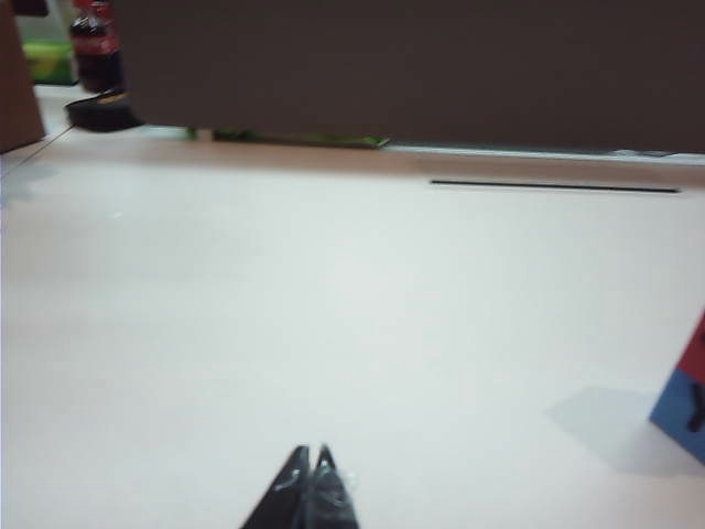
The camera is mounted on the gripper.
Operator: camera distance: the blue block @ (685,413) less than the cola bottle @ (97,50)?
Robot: yes
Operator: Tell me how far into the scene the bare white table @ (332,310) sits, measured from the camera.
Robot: ~40.5 centimetres
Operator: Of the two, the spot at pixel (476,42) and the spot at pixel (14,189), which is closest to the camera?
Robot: the spot at pixel (14,189)
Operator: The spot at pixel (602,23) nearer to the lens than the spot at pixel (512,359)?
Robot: no
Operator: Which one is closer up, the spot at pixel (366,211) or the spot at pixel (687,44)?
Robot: the spot at pixel (366,211)
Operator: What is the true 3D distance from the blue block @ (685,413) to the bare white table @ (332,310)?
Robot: ~24.8 centimetres
